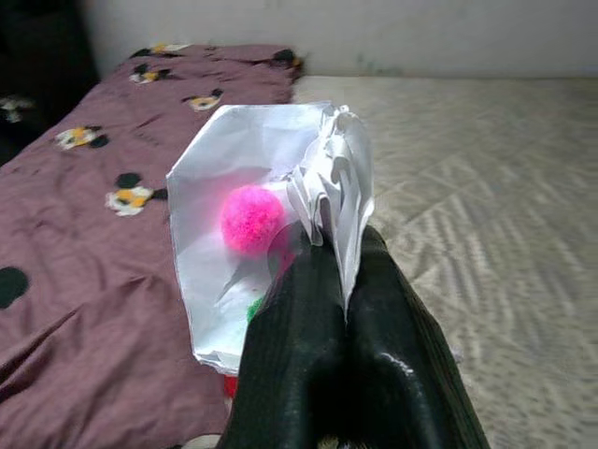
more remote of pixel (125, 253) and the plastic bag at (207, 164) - Pixel (125, 253).
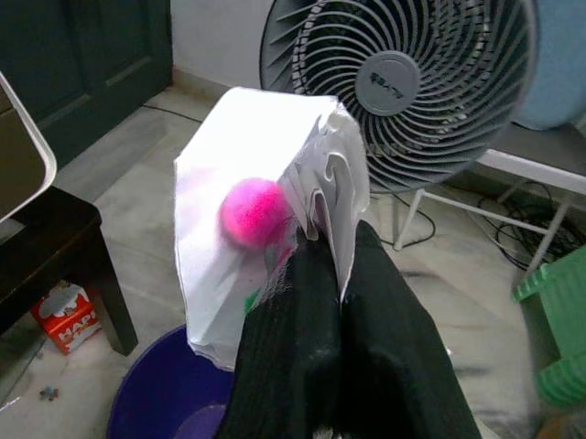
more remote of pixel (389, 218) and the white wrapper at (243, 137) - Pixel (389, 218).
